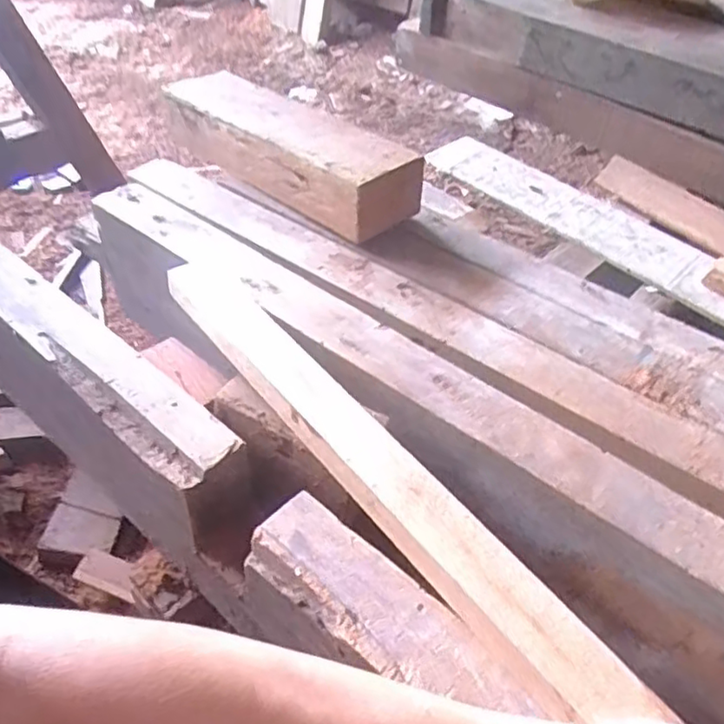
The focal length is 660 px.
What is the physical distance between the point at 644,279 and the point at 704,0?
62.9 centimetres

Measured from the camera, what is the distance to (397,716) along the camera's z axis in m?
0.251

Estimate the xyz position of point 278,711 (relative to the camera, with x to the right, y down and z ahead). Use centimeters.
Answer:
(-3.0, 12.4, 23.4)

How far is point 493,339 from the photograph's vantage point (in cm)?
52.1

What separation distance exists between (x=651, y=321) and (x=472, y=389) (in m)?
0.188

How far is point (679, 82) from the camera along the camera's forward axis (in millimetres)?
960

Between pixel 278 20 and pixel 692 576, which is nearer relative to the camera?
pixel 692 576

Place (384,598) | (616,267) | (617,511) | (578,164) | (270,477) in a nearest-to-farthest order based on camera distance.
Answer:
(384,598), (617,511), (270,477), (616,267), (578,164)

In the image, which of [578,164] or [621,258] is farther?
[578,164]

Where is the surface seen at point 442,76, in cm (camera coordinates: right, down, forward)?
(14.9, -52.9, 122.1)

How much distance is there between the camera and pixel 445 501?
0.385 metres

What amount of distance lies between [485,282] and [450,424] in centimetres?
17.0

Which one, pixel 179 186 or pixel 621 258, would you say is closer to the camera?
pixel 179 186

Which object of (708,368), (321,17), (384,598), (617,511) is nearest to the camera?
(384,598)

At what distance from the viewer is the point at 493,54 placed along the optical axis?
1.162 m

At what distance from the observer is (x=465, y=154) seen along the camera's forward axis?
1.035 meters

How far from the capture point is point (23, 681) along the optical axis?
21.5cm

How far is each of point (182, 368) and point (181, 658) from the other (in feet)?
1.014

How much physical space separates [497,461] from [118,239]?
0.413 metres

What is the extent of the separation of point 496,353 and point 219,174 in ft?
1.160

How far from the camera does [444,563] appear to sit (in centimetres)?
35.2

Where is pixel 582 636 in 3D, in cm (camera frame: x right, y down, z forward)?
(11.2, 13.9, 33.2)

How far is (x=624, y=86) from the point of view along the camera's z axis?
1.045m
